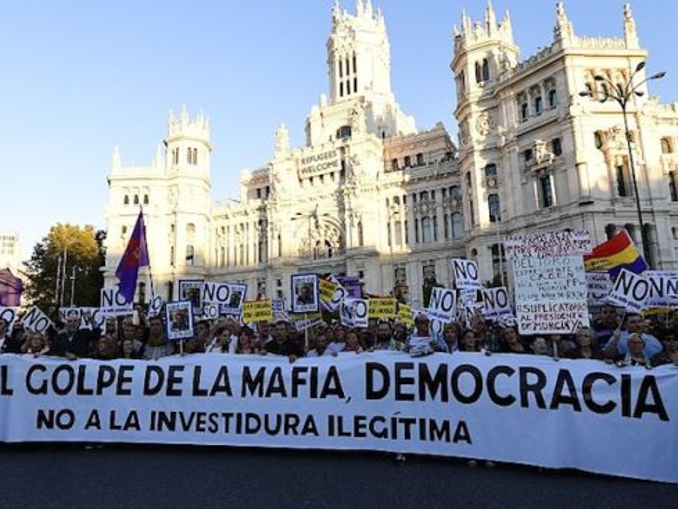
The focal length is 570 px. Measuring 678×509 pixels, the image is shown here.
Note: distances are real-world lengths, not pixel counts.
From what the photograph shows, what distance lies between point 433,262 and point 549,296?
159 feet

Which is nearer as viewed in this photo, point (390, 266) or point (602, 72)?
point (602, 72)

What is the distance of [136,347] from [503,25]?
1975 inches

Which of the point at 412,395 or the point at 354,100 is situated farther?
the point at 354,100

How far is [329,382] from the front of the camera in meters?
8.77

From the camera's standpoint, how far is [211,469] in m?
7.95

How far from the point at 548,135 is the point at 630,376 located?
39.1 meters

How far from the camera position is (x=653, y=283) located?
14.0m

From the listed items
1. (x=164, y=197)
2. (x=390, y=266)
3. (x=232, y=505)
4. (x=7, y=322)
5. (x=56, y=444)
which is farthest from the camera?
(x=164, y=197)

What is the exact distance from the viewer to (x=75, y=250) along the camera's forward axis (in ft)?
234

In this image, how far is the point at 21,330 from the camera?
13.6m

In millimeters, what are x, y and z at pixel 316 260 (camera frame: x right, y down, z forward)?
(-2478, 576, 63503)

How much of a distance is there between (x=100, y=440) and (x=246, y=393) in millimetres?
2544

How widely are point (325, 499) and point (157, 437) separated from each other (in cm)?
373

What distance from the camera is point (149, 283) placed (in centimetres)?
7040

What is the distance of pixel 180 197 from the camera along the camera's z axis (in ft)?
237

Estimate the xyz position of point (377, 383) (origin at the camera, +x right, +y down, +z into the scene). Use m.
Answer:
(0.57, 1.90, 8.56)

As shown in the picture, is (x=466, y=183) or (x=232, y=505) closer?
(x=232, y=505)

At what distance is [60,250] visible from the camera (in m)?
70.1

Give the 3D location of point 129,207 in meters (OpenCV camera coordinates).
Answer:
(-26.75, -6.05, 72.81)

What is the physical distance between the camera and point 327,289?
16247mm

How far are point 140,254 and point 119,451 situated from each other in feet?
27.2

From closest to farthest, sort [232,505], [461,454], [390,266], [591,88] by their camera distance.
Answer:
[232,505] → [461,454] → [591,88] → [390,266]
